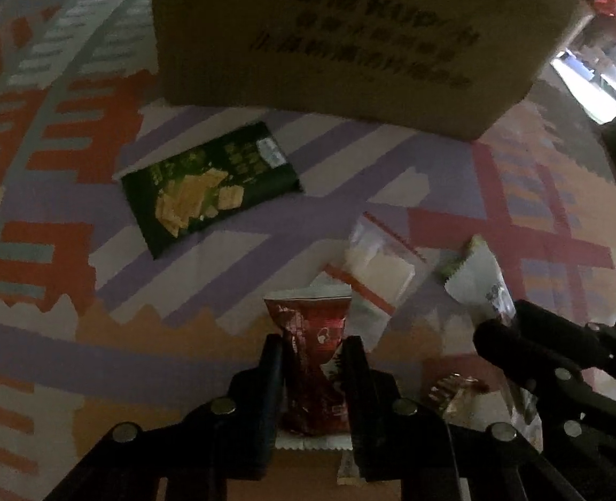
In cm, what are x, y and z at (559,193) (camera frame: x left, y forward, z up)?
(-23.6, 24.0, 5.6)

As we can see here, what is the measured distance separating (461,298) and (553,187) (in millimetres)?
211

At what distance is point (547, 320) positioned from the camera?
123 mm

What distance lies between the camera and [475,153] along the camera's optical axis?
226mm

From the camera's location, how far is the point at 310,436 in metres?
0.105

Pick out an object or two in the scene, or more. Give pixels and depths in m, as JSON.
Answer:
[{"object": "cardboard box", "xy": [344, 16], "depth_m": 0.131}, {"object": "green cracker bag", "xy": [210, 184], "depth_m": 0.158}, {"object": "white-and-orange wrapper", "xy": [379, 267], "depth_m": 0.161}, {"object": "red snack packet", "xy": [314, 348], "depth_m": 0.112}]

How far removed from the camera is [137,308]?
0.139 meters

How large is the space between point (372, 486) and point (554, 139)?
14.79 inches

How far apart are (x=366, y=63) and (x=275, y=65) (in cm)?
5.1

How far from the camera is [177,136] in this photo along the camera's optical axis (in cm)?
17.8

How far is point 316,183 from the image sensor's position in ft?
0.601

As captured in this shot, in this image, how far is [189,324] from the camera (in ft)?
0.465

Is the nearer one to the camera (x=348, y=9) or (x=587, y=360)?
(x=587, y=360)

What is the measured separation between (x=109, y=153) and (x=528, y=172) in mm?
320

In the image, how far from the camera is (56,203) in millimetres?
147

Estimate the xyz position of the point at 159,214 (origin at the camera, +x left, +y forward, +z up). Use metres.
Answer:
(0.073, 0.150, 0.018)

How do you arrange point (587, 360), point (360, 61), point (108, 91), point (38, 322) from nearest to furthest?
point (587, 360) < point (38, 322) < point (360, 61) < point (108, 91)

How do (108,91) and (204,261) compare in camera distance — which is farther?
(108,91)
